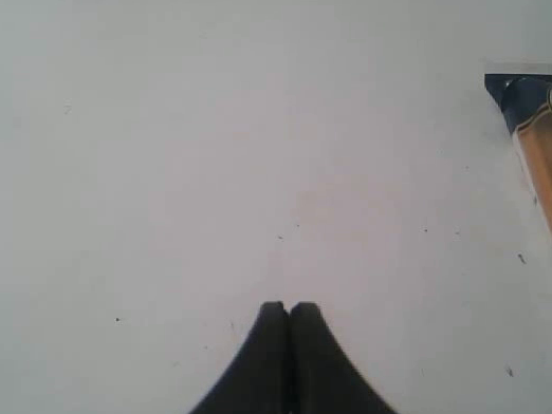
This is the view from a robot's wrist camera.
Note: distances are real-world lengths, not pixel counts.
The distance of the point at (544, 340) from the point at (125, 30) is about 0.523m.
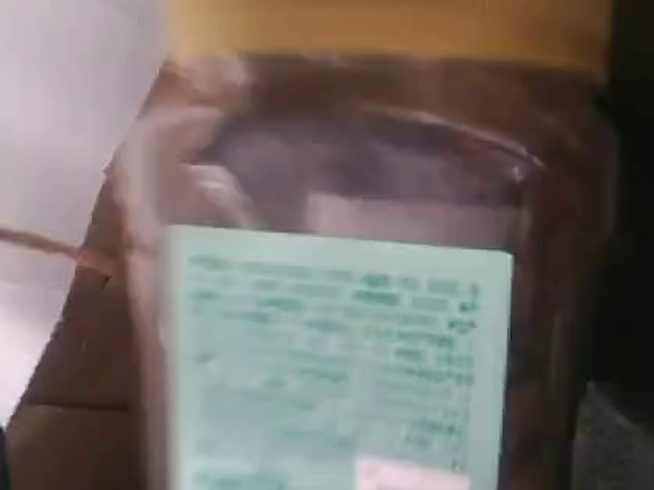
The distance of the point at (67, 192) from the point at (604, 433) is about 0.498m.
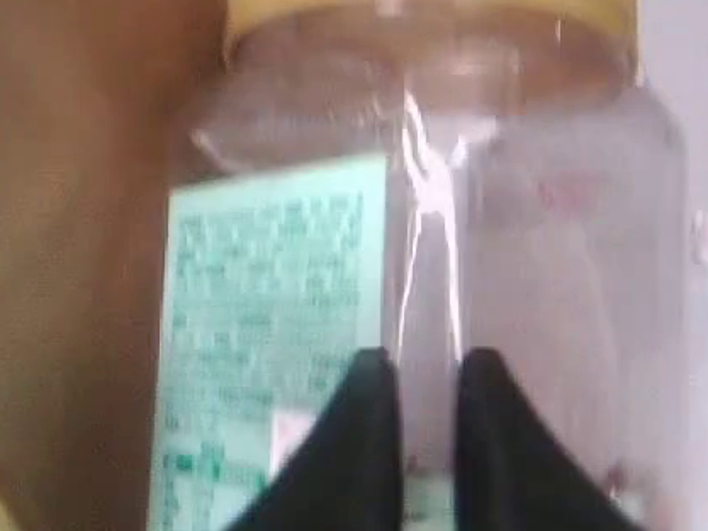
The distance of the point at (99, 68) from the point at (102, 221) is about 0.030m.
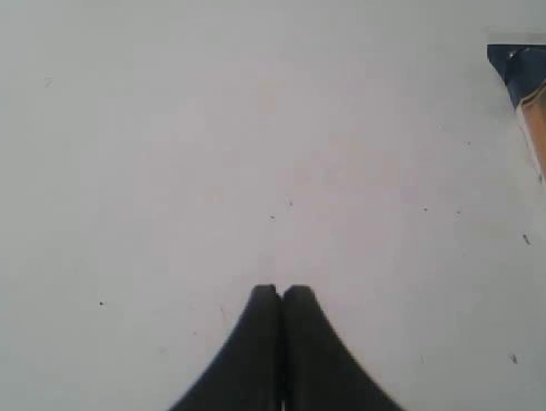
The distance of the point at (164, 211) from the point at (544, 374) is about 0.230m.
